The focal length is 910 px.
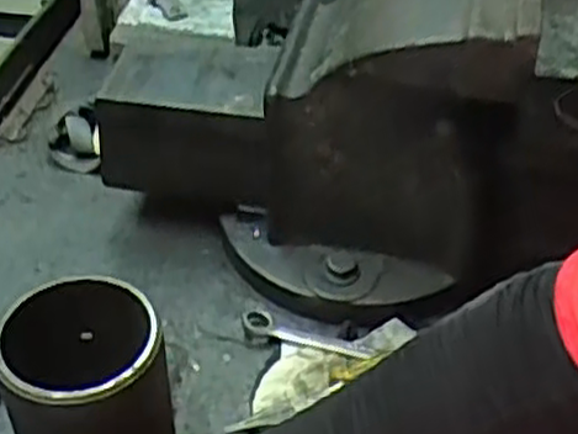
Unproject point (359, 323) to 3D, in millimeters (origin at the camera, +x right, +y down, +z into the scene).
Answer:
(58, 88, 754)

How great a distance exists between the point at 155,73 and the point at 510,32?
1.073ft

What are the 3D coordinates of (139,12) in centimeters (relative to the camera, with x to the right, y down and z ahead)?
(-17.8, -24.3, 110.1)

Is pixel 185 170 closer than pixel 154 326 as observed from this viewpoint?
No

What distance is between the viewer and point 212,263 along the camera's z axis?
2.749ft

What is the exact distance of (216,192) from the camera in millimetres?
834

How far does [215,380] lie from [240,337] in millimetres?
50

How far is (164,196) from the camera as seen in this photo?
0.838 m

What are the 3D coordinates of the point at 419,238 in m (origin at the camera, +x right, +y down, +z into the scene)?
(0.110, 0.018, 0.774)

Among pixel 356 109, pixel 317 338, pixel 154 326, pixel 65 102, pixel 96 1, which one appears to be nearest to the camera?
pixel 154 326

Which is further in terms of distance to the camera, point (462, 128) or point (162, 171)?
point (162, 171)

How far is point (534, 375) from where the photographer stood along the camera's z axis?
454 millimetres

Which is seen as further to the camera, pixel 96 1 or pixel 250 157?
pixel 96 1

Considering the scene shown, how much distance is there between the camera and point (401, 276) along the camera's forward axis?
2.534ft

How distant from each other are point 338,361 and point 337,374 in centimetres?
2.0

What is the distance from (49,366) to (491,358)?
0.368 metres

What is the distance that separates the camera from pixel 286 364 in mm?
731

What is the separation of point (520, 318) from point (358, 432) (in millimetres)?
109

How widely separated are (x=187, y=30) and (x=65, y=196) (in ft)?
0.927

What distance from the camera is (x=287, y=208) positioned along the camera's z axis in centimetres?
76.5

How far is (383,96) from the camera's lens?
650 millimetres

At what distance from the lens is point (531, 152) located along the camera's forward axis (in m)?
0.714

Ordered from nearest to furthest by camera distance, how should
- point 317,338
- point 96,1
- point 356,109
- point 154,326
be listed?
point 154,326 → point 356,109 → point 317,338 → point 96,1
